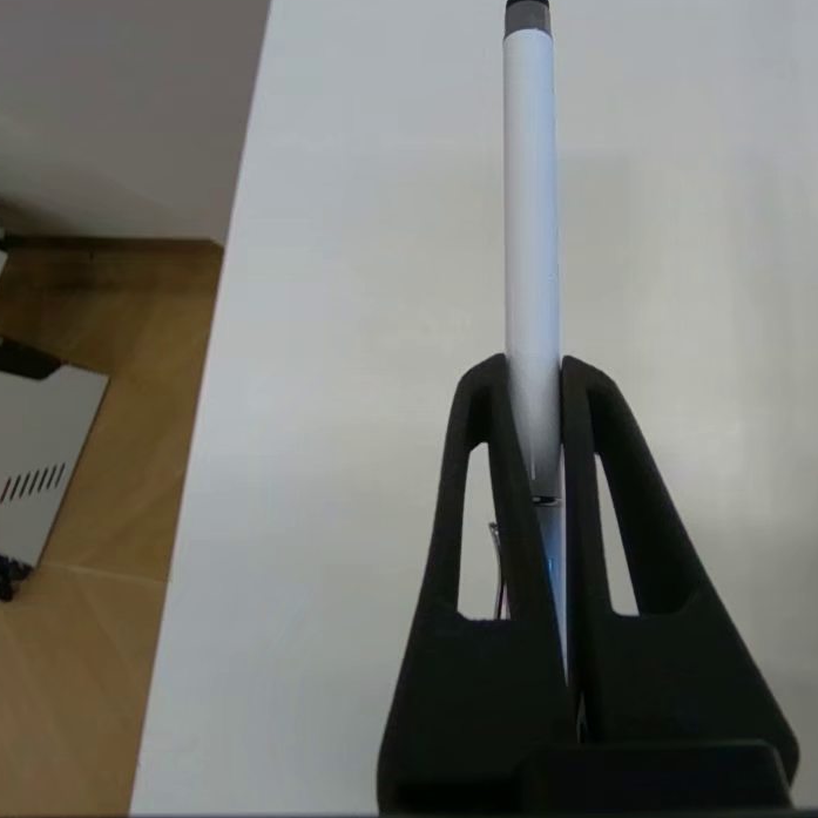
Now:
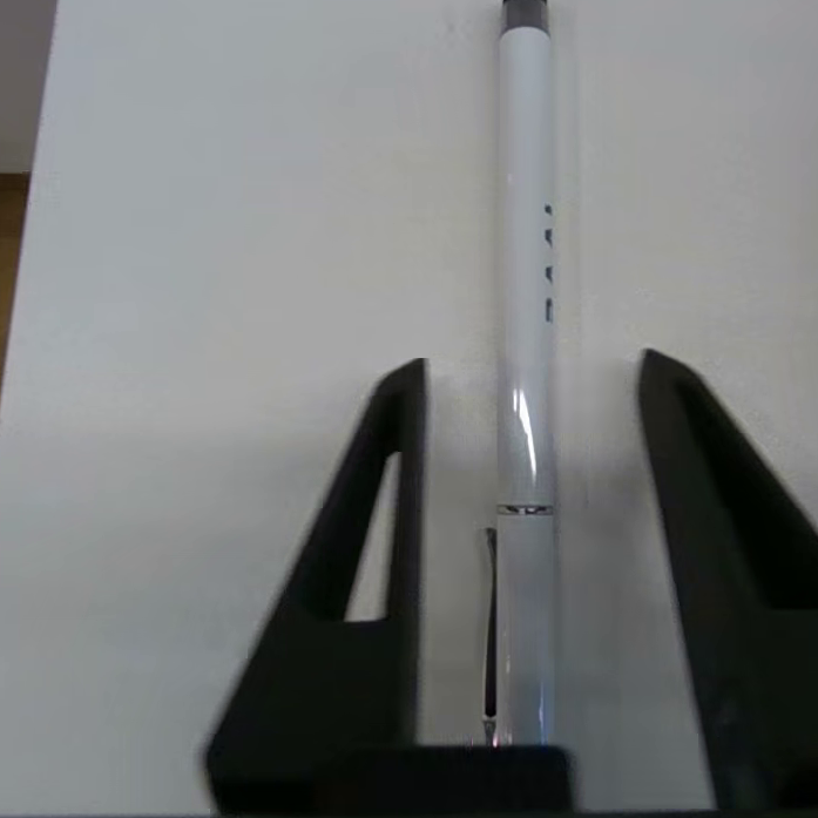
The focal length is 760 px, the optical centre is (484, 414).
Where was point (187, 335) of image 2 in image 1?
[309, 486]
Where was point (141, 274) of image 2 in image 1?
[279, 438]
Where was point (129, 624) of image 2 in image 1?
[261, 696]
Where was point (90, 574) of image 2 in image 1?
[236, 657]
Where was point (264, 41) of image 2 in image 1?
[372, 268]
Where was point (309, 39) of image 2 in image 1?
[404, 267]
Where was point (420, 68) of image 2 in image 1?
[483, 293]
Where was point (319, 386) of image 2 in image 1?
[401, 531]
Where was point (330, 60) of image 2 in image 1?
[418, 284]
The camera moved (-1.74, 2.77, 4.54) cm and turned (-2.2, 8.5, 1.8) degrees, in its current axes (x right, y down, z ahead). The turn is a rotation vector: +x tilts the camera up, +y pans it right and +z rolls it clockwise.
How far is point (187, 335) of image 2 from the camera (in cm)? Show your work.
Same point in image 1: (309, 486)
Lens distortion: small
Without the rotation = (309, 486) rotated by (2.2, -8.5, -1.8) degrees = (188, 467)
Shift in y = 467 - 335 = 132 px
Pixels from centre = 467 - 414 = 53 px
Depth = (focal length · move down - pixels from centre · move ahead) / shift = (760 · 2.77 - 53 · 4.54) / 132 = (2105.2 - 240.62) / 132 = 1864.58 / 132 = 14.1 cm
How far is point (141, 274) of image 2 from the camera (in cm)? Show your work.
Same point in image 1: (279, 438)
Lens distortion: small
Without the rotation = (279, 438) rotated by (2.2, -8.5, -1.8) degrees = (153, 418)
Shift in y = 418 - 274 = 144 px
Pixels from centre = 418 - 414 = 4 px
Depth = (focal length · move down - pixels from centre · move ahead) / shift = (760 · 2.77 - 4 · 4.54) / 144 = (2105.2 - 18.16) / 144 = 2087.04 / 144 = 14.5 cm
